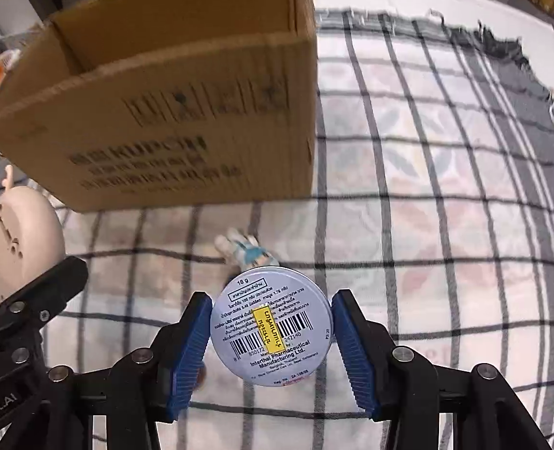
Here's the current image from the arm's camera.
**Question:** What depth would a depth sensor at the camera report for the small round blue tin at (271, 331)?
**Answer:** 11.0 cm

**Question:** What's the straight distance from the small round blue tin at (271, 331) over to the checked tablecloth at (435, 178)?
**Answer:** 21.4 cm

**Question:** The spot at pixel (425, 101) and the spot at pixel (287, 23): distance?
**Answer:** 16.7 cm

